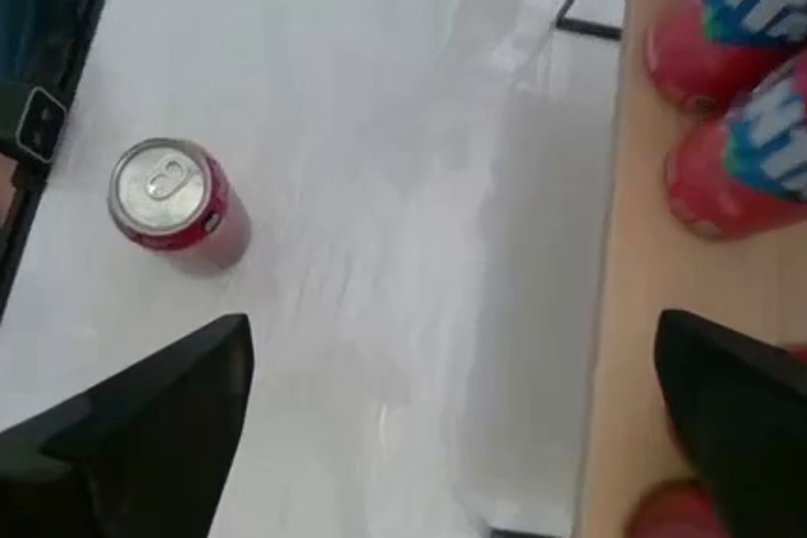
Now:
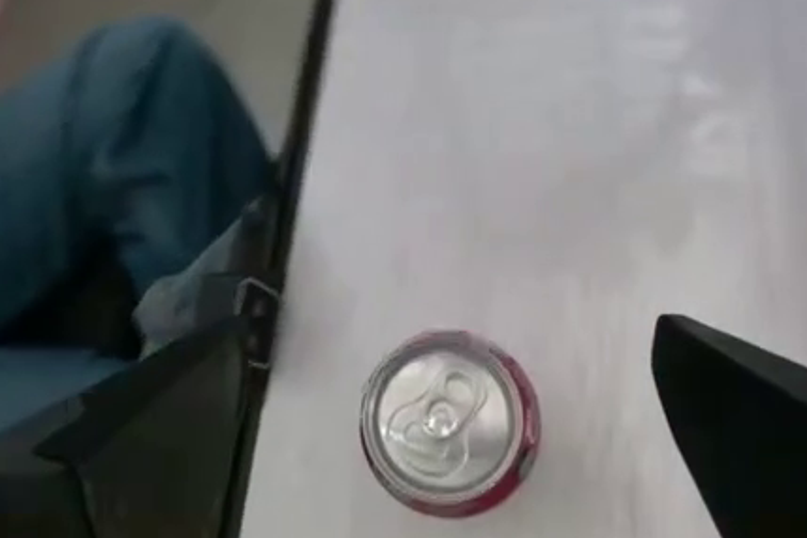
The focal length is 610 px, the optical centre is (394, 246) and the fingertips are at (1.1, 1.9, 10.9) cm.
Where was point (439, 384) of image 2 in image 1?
[162, 166]
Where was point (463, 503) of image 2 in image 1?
[164, 237]
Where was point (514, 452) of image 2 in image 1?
[201, 212]
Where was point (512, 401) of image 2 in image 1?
[206, 182]
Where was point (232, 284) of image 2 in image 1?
[24, 93]
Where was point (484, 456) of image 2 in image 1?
[182, 212]
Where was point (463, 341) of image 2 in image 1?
[184, 144]
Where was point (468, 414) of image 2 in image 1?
[177, 186]
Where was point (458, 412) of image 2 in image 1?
[170, 185]
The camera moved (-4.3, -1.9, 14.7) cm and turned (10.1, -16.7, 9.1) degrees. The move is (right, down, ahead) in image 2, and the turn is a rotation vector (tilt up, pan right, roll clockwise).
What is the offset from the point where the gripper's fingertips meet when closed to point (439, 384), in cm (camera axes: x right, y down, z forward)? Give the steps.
In image 1: (162, 166)
Lens distortion: small
Corrected for the turn = (162, 166) rotated by (-10.1, 16.7, -9.1) degrees = (350, 297)
Disparity in x = 350 - 439 = -89 px
Pixels from centre = 350 - 394 = -44 px
Depth = (focal length * move right - pixels from centre * move ahead) / disparity = (610 * (-4.3) - (-44) * 14.7) / (-89) = (-2623 - (-646.8)) / (-89) = -1976.2 / (-89) = 22.2 cm
Right of the camera = (x - centre x) * depth / focal length = (439 - 394) * 22.2 / 610 = 1.6 cm
Down from the camera = (y - centre y) * depth / focal length = (384 - 246) * 22.2 / 610 = 5.0 cm
From the fingertips = (right, down, depth) - fingertips = (1.6, 5.0, 22.2) - (1.1, 1.9, 10.9) = (0.5, 3.1, 11.3) cm
Between the fingers? no
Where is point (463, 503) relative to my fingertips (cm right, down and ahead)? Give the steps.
In image 1: (164, 237)
Lens distortion: small
Corrected for the turn = (164, 237) rotated by (-10.1, 16.7, -9.1) degrees = (359, 364)
Disparity in y = 364 - 503 = -139 px
Pixels from centre = 364 - 246 = 118 px
Depth = (focal length * move down - pixels from centre * move ahead) / disparity = (610 * (-1.9) - 118 * 14.7) / (-139) = (-1159 - 1734.6) / (-139) = -2893.6 / (-139) = 20.8 cm
Right of the camera = (x - centre x) * depth / focal length = (463 - 394) * 20.8 / 610 = 2.4 cm
Down from the camera = (y - centre y) * depth / focal length = (503 - 246) * 20.8 / 610 = 8.8 cm
From the fingertips = (right, down, depth) - fingertips = (2.4, 8.8, 20.8) - (1.1, 1.9, 10.9) = (1.3, 6.9, 9.9) cm
Between the fingers? no
